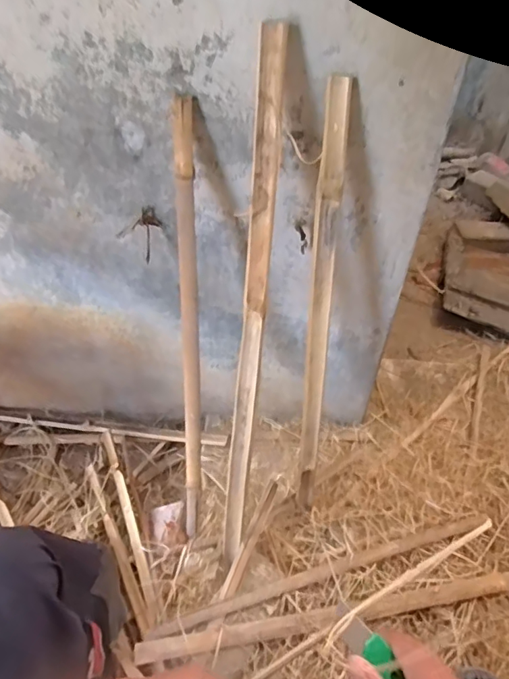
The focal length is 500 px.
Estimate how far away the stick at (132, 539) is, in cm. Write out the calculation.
Edge pixels: (107, 431), (156, 623)
Actual size ≈ 39.0 cm
Size in the image = √((156 - 107)² + (623 - 431)²) = 198 px
Depth = focal length × actual size / size in the image = 500 × 39.0 / 198 = 98.5 cm
